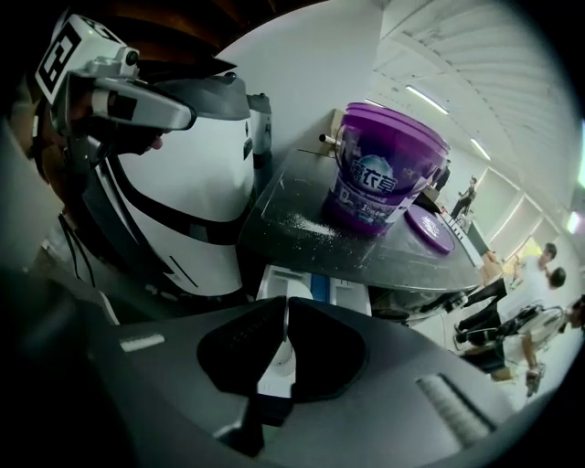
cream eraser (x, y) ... not visible
